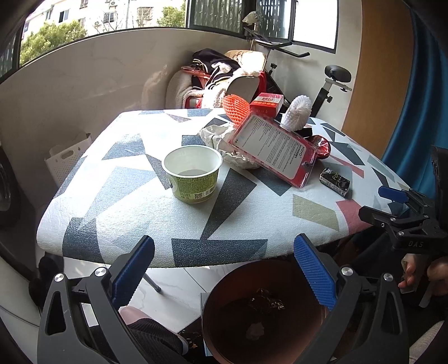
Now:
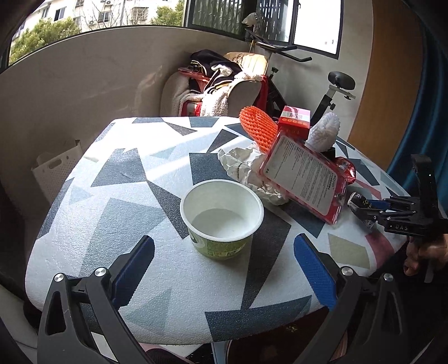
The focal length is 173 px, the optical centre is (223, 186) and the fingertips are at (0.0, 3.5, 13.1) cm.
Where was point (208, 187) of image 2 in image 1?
[184, 151]
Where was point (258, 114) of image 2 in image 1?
[237, 100]
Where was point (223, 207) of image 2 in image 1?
[198, 168]
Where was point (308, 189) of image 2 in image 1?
[274, 156]
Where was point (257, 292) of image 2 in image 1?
[216, 228]
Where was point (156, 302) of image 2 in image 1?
[137, 230]
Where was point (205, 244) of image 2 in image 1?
[177, 185]
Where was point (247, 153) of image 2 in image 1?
[222, 129]
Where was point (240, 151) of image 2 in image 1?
[217, 127]
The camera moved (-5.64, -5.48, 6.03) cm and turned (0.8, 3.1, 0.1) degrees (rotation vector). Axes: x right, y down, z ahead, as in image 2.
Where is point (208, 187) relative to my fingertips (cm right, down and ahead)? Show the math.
In image 1: (184, 151)
Lens distortion: small
Corrected for the turn = (184, 151) rotated by (-0.8, -3.1, -0.1) degrees = (174, 153)
Disparity in x = 174 - 208 = -34 px
Pixels from centre = 174 - 223 = -49 px
Depth = (focal length · move right - pixels from centre · move ahead) / disparity = (173 · (-5.64) - (-49) · 6.03) / (-34) = (-975.72 - (-295.47)) / (-34) = -680.25 / (-34) = 20.0 cm
Right of the camera = (x - centre x) · depth / focal length = (208 - 223) · 20.0 / 173 = -1.7 cm
Down from the camera = (y - centre y) · depth / focal length = (187 - 186) · 20.0 / 173 = 0.1 cm
Offset = (right, down, depth) - fingertips = (-1.7, 0.1, 20.0) - (0.0, 3.5, 13.1) = (-1.7, -3.4, 6.9) cm
Between the fingers? no
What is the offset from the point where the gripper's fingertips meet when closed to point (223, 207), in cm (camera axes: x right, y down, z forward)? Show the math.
In image 1: (198, 168)
Lens distortion: small
Corrected for the turn = (198, 168) rotated by (-0.8, -3.1, -0.1) degrees = (188, 170)
Disparity in y = 170 - 207 = -37 px
Pixels from centre = 170 - 186 = -16 px
Depth = (focal length · move down - pixels from centre · move ahead) / disparity = (173 · (-5.48) - (-16) · 6.03) / (-37) = (-948.04 - (-96.48)) / (-37) = -851.56 / (-37) = 23.0 cm
Right of the camera = (x - centre x) · depth / focal length = (223 - 223) · 23.0 / 173 = 0.0 cm
Down from the camera = (y - centre y) · depth / focal length = (207 - 186) · 23.0 / 173 = 2.8 cm
Offset = (right, down, depth) - fingertips = (0.0, 2.8, 23.0) - (0.0, 3.5, 13.1) = (0.0, -0.7, 9.9) cm
Between the fingers? no
